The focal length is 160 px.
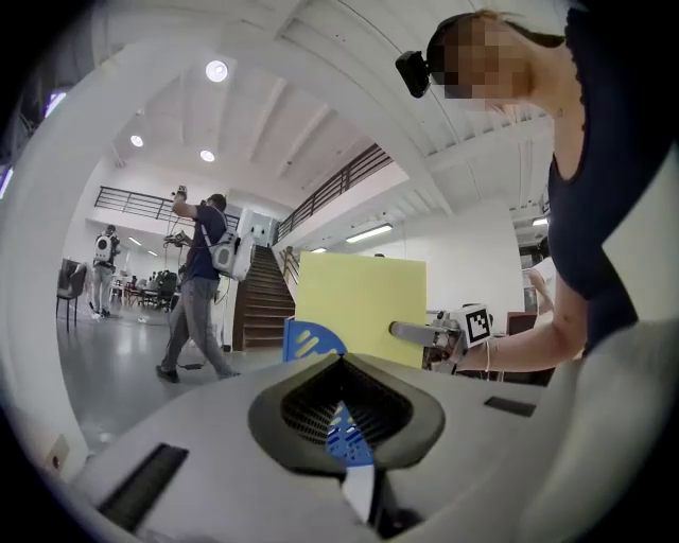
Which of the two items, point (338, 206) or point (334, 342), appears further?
point (338, 206)

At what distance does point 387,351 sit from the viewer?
10.05 inches

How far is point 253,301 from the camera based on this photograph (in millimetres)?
2963

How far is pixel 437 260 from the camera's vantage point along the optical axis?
2.575 m

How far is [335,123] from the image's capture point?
3932mm

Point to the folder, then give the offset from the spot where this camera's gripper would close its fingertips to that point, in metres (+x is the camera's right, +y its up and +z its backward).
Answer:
[362,309], offset (0.027, -0.008, -0.154)

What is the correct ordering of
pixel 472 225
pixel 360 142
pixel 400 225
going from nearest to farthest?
pixel 472 225 < pixel 400 225 < pixel 360 142

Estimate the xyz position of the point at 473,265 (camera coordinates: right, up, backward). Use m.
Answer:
(2.060, 0.110, -2.080)

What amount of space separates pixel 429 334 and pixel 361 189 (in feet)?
8.751

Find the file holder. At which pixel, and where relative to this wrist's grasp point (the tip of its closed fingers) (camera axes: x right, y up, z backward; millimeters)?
[310,342], offset (-59, -61, -139)

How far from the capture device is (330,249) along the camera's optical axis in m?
5.213

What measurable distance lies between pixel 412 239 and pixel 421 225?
33.3 cm

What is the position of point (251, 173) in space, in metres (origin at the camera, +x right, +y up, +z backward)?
(-3.803, 4.244, -5.671)

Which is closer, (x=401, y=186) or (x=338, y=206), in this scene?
(x=401, y=186)

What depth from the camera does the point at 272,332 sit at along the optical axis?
8.233ft

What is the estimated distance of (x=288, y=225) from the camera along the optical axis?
5429 millimetres

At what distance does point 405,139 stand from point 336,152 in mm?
4937

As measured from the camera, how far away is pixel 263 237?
24.280 ft

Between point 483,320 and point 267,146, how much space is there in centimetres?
748.8
